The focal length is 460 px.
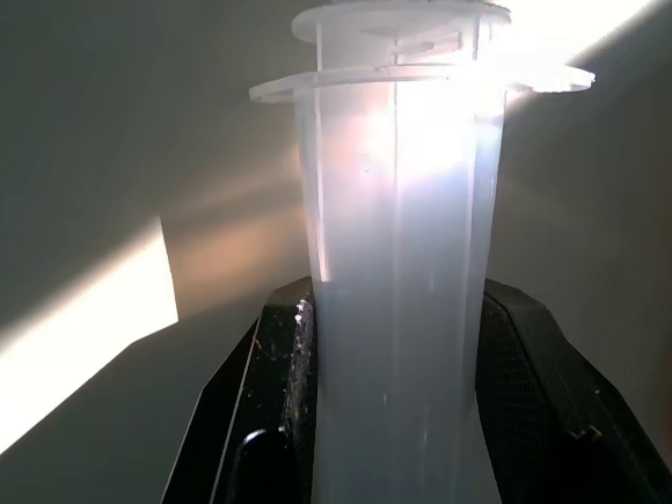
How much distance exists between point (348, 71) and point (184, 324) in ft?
0.246

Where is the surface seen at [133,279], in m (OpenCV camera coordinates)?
(-0.049, 0.007, 0.113)

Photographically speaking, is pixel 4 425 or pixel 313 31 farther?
pixel 4 425

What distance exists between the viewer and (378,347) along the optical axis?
0.081m

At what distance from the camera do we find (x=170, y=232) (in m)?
0.111

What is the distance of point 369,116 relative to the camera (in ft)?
0.244

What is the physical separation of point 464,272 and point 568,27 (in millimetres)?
85

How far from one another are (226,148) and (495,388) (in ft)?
0.248

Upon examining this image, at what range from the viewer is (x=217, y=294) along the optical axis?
4.51 inches

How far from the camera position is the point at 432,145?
0.074m

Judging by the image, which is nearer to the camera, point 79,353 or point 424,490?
point 424,490

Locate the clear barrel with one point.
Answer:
(403, 324)

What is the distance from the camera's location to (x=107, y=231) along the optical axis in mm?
109

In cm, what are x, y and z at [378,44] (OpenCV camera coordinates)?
(0.7, -3.4, 7.4)

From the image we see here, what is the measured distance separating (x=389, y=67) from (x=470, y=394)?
0.060 meters

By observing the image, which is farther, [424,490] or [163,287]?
[163,287]

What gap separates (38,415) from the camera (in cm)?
11.5

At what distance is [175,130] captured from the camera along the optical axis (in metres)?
0.104
